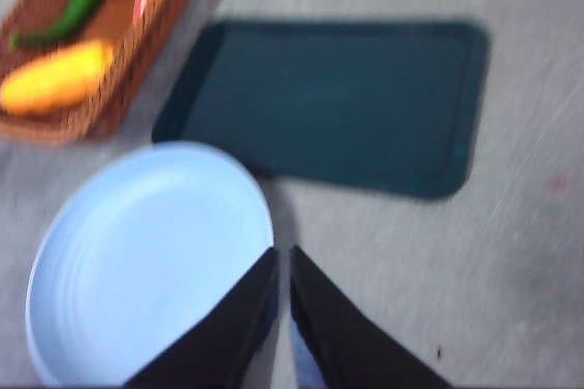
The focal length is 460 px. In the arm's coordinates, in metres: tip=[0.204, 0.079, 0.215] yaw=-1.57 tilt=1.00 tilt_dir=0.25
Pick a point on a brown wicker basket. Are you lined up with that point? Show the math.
Brown wicker basket: at (6, 124)
Going straight down, the gripper lands at: (397, 367)
Error right in the picture ≈ -0.295 m
Error up in the picture ≈ 0.193 m
Picture right, in the arm's axes = (cos(yaw), sin(yaw)) = (cos(-1.57), sin(-1.57)) = (0.001, -1.000)
Picture up, in the arm's axes = (-sin(yaw), cos(yaw)) = (1.000, 0.001)
Move = error right × picture right + error up × picture up = -0.295 × (0.001, -1.000) + 0.193 × (1.000, 0.001) = (0.193, 0.295) m
Goal = tip + move = (0.204, 0.079) + (0.193, 0.295) = (0.397, 0.374) m
Distance to move = √(0.193² + 0.295²) = 0.353 m
Lined up (within 0.02 m)? 0.353 ≥ 0.02, so no
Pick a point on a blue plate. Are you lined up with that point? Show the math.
Blue plate: at (150, 258)
Going straight down, the gripper lands at: (397, 367)
Error right in the picture ≈ -0.179 m
Error up in the picture ≈ 0.084 m
Picture right, in the arm's axes = (cos(yaw), sin(yaw)) = (cos(-1.57), sin(-1.57)) = (0.001, -1.000)
Picture up, in the arm's axes = (-sin(yaw), cos(yaw)) = (1.000, 0.001)
Move = error right × picture right + error up × picture up = -0.179 × (0.001, -1.000) + 0.084 × (1.000, 0.001) = (0.084, 0.179) m
Goal = tip + move = (0.204, 0.079) + (0.084, 0.179) = (0.288, 0.258) m
Distance to move = √(0.084² + 0.179²) = 0.198 m
Lined up (within 0.02 m)? 0.198 ≥ 0.02, so no
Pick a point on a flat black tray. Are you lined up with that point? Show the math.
Flat black tray: at (330, 104)
Going straight down, the gripper lands at: (397, 367)
Error right in the picture ≈ -0.027 m
Error up in the picture ≈ 0.195 m
Picture right, in the arm's axes = (cos(yaw), sin(yaw)) = (cos(-1.57), sin(-1.57)) = (0.001, -1.000)
Picture up, in the arm's axes = (-sin(yaw), cos(yaw)) = (1.000, 0.001)
Move = error right × picture right + error up × picture up = -0.027 × (0.001, -1.000) + 0.195 × (1.000, 0.001) = (0.195, 0.027) m
Goal = tip + move = (0.204, 0.079) + (0.195, 0.027) = (0.399, 0.106) m
Distance to move = √(0.195² + 0.027²) = 0.197 m
Lined up (within 0.02 m)? 0.197 ≥ 0.02, so no
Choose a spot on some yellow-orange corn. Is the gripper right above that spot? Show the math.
Yellow-orange corn: at (56, 78)
Going straight down, the gripper lands at: (397, 367)
Error right in the picture ≈ -0.272 m
Error up in the picture ≈ 0.249 m
Picture right, in the arm's axes = (cos(yaw), sin(yaw)) = (cos(-1.57), sin(-1.57)) = (0.001, -1.000)
Picture up, in the arm's axes = (-sin(yaw), cos(yaw)) = (1.000, 0.001)
Move = error right × picture right + error up × picture up = -0.272 × (0.001, -1.000) + 0.249 × (1.000, 0.001) = (0.249, 0.272) m
Goal = tip + move = (0.204, 0.079) + (0.249, 0.272) = (0.453, 0.351) m
Distance to move = √(0.249² + 0.272²) = 0.369 m
Lined up (within 0.02 m)? 0.369 ≥ 0.02, so no
